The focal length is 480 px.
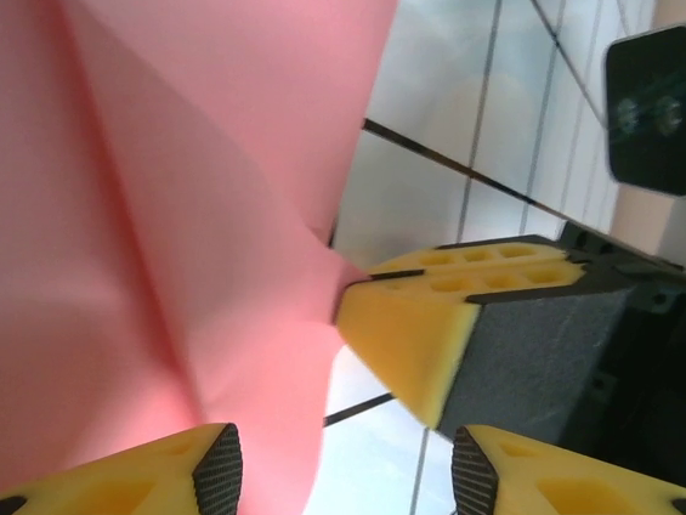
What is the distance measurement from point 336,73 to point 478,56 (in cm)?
10.5

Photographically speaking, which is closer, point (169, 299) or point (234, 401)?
point (169, 299)

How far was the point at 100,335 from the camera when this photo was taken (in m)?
0.094

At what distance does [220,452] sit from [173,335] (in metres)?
0.036

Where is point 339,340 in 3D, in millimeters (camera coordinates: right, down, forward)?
(-1, 27, 152)

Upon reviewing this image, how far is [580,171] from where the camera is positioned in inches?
16.81

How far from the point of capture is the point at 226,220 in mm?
115

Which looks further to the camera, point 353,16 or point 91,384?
point 353,16

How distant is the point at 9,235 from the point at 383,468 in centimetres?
17.3

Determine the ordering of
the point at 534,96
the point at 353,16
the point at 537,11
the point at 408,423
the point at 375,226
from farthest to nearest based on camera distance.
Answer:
the point at 534,96
the point at 537,11
the point at 408,423
the point at 375,226
the point at 353,16

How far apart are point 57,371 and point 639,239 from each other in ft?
2.283

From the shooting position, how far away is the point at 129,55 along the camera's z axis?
90mm

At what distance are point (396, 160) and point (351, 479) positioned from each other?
12.2 centimetres

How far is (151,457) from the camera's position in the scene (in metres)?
0.075

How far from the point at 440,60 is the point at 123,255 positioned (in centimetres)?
14.4

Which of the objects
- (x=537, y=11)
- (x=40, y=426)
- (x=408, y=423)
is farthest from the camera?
(x=537, y=11)

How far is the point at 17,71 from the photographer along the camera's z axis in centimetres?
7.6

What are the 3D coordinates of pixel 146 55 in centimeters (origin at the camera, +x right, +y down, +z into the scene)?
(-3.8, -3.9, 9.3)

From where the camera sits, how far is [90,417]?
0.094 metres

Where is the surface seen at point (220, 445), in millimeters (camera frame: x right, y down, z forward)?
(-21, 32, 81)

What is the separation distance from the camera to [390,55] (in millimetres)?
159

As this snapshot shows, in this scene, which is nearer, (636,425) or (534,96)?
(636,425)

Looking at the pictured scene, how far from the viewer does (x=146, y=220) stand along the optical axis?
9.8cm
